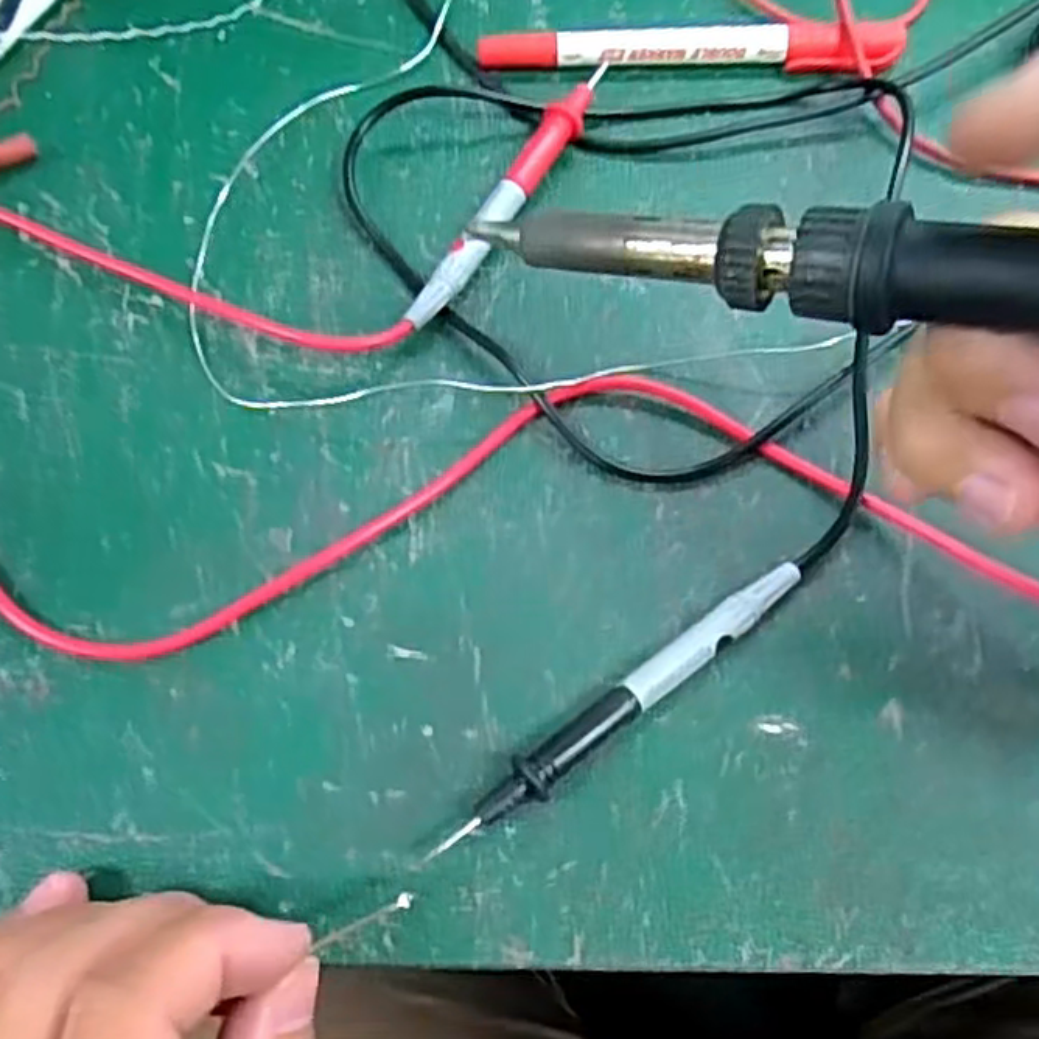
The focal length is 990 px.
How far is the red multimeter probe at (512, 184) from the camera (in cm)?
30.0
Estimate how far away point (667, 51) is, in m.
0.32
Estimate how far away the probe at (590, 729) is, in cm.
24.3
